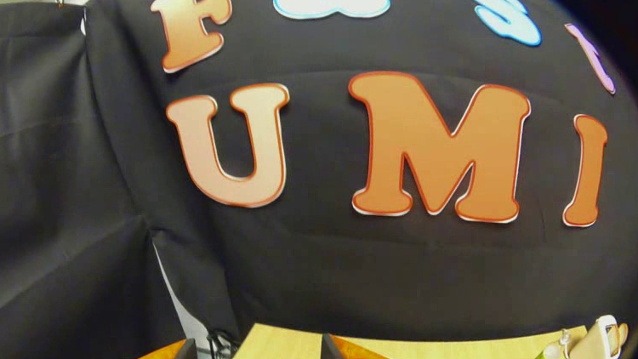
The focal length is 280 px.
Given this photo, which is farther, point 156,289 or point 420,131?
point 156,289

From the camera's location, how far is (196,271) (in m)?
0.82

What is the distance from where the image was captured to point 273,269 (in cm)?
66.5

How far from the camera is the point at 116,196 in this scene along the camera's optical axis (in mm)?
644

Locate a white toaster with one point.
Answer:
[594, 351]

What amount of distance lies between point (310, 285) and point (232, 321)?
507 mm

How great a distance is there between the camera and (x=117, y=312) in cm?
53.7

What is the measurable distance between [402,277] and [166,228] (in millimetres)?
716

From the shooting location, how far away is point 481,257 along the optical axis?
1.618 ft

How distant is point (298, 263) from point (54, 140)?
744 millimetres

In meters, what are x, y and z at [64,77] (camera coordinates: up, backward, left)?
(0.401, -0.483, 0.693)

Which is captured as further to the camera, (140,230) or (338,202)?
(140,230)

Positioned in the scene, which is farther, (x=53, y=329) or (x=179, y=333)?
(x=179, y=333)

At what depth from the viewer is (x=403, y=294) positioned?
1.871 feet

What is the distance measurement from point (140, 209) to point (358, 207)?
0.67m

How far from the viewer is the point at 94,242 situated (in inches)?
20.39

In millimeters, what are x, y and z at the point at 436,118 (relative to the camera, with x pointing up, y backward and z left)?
(127, -444, -213)

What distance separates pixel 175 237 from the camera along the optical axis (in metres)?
0.78
